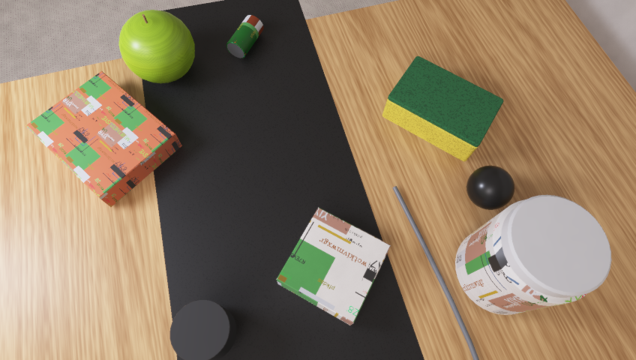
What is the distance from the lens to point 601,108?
0.496m

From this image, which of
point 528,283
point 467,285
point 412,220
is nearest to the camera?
point 528,283

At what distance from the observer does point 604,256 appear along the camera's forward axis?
0.988 ft

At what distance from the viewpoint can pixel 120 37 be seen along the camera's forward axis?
43.4 cm

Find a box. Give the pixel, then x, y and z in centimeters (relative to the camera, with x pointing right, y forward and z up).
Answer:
(105, 137), at (-22.4, 42.0, 4.5)

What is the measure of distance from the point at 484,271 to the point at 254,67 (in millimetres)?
350

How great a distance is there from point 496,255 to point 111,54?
1748mm

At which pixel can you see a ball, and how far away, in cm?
[490,187], 39.8 cm

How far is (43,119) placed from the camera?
42.6cm

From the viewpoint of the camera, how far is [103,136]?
421 mm

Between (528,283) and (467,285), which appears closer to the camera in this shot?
(528,283)

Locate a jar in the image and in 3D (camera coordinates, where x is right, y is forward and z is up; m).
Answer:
[534,256], at (0.162, 0.299, -0.058)

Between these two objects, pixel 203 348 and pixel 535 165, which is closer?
pixel 203 348

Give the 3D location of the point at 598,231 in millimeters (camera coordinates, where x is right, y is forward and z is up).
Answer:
(217, 309, -40)

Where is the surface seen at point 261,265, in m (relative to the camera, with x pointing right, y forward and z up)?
(-0.057, 0.400, -0.085)

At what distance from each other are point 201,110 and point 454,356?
37.5 centimetres

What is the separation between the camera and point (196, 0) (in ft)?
5.836

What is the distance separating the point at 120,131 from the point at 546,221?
0.412 metres

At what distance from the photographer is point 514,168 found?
45.7 cm

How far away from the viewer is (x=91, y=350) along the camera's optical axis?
0.364m

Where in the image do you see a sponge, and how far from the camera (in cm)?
[442, 108], 43.7 cm
